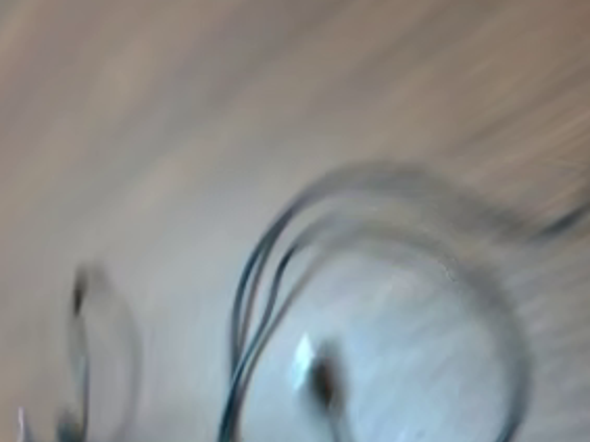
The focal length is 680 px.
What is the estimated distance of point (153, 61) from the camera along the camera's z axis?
1.491 feet

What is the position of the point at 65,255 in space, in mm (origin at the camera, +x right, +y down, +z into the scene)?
(-168, 26, 502)

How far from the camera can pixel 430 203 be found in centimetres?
30.3

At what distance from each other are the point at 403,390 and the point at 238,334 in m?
0.109

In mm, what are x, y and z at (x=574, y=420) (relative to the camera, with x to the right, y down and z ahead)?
(107, 76, 249)

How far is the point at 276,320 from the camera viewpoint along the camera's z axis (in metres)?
0.357

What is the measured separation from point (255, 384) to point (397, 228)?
0.393 feet

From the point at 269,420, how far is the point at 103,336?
0.162 metres

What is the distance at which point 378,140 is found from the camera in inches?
12.84

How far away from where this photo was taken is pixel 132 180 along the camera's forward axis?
1.494 ft

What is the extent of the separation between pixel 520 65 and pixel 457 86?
0.095ft

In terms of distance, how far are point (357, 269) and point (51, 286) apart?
0.932 ft

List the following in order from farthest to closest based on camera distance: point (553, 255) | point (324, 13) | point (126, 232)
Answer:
point (126, 232), point (324, 13), point (553, 255)

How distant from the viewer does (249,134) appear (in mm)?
386

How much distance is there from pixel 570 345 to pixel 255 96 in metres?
0.218

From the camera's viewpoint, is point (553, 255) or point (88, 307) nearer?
point (553, 255)

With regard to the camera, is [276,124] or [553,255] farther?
[276,124]

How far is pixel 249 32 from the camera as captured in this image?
15.55 inches

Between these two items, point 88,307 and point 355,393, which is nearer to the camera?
point 355,393

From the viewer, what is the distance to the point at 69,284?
494mm

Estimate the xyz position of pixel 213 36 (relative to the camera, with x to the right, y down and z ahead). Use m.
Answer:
(-0.048, -0.110, 0.416)

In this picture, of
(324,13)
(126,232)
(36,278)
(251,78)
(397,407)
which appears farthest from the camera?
(36,278)

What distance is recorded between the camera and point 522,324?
26.8 cm
